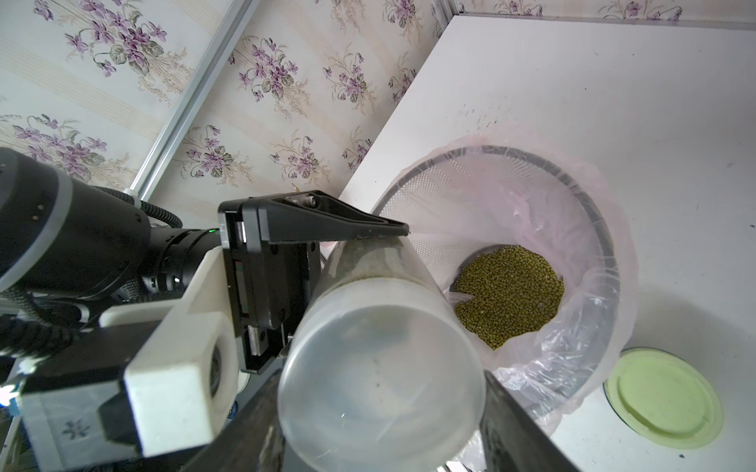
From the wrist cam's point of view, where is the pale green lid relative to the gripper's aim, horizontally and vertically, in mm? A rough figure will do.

right 276mm, down 162mm

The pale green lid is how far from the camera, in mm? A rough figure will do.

260mm

